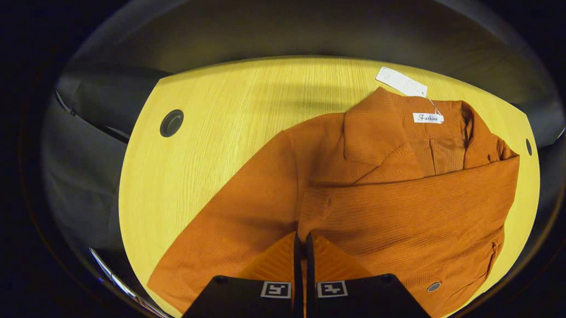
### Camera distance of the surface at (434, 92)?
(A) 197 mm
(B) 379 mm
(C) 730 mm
A

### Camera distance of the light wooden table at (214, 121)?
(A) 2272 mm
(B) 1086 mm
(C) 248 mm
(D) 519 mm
C

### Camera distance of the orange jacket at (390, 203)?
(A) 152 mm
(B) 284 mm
A

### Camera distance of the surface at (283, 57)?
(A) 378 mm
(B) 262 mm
B

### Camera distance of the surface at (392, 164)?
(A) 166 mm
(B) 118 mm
A

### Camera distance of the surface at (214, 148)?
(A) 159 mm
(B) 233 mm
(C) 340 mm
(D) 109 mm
B

